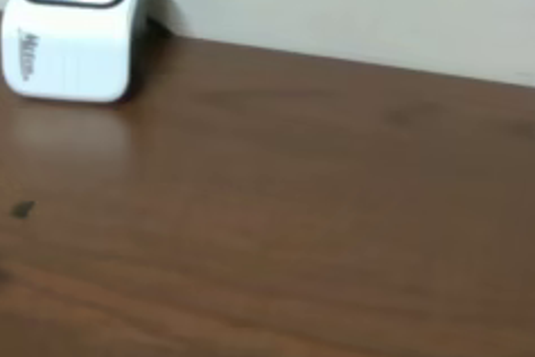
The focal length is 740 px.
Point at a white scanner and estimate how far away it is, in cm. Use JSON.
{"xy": [73, 21], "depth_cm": 48.5}
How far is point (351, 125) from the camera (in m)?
0.509
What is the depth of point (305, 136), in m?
0.492
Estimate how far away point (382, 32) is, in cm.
59.3
